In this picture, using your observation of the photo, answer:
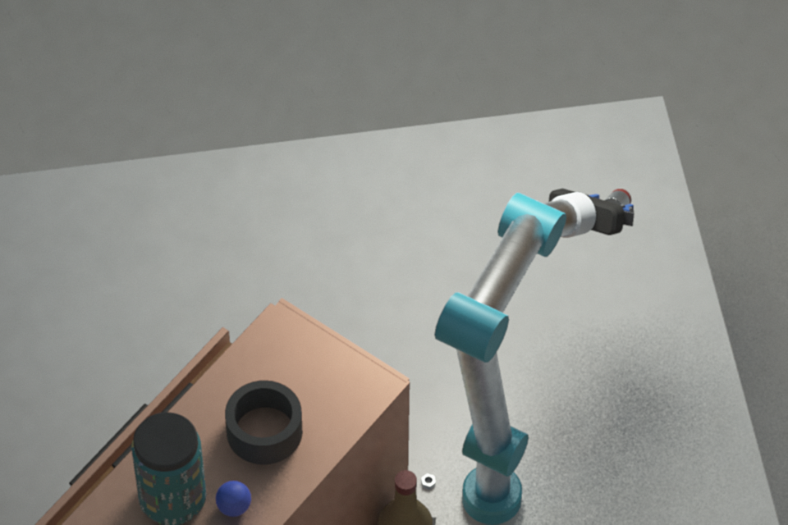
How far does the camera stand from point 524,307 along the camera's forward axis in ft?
13.858

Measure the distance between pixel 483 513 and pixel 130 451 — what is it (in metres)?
0.597

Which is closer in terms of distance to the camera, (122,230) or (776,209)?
(122,230)

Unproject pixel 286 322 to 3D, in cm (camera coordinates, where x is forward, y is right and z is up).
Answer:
(368.1, -14.6, -8.2)

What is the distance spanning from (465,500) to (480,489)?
1.56 inches

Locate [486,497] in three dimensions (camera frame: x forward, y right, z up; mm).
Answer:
(3972, 135, -343)

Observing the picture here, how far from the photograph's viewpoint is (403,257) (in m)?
4.277

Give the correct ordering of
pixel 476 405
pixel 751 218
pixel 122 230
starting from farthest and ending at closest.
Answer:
pixel 751 218 → pixel 122 230 → pixel 476 405

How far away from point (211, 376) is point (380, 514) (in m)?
0.340

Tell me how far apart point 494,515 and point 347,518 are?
34.3cm

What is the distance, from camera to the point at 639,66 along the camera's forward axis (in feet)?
18.494

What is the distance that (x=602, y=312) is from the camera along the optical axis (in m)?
4.218

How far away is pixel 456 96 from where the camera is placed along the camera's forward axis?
220.08 inches

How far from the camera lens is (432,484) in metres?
4.029

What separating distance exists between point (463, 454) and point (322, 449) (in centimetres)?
38.7

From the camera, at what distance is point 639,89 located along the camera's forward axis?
18.379 feet

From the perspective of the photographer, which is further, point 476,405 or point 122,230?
point 122,230

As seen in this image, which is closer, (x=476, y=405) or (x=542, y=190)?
(x=476, y=405)

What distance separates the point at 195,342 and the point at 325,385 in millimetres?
601

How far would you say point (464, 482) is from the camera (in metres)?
4.004

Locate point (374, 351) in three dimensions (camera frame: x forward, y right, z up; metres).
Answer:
(4.176, -0.030, -0.137)

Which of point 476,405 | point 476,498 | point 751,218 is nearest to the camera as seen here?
point 476,405

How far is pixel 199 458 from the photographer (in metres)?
3.420
